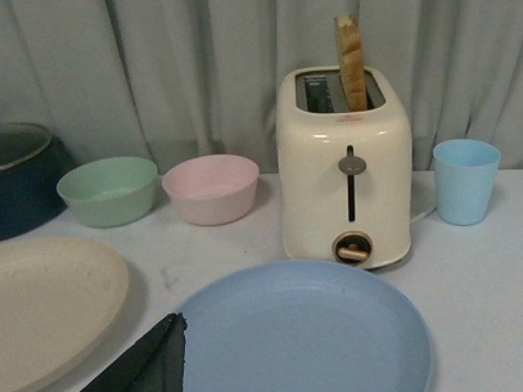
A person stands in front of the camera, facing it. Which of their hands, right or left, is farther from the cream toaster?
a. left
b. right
b. right
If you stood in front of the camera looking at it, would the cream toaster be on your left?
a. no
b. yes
b. yes
